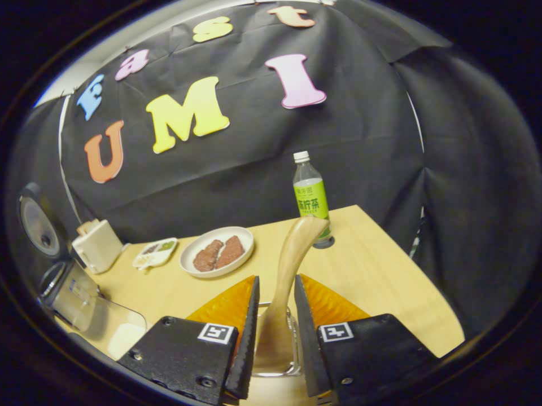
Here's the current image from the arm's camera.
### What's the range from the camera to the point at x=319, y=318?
0.077 m

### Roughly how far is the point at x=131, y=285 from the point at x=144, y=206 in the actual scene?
0.447 m

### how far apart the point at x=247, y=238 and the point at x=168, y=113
0.663 m

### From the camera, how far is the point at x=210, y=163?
0.644 m

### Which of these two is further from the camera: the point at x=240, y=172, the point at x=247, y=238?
the point at x=240, y=172

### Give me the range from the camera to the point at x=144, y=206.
0.669 m

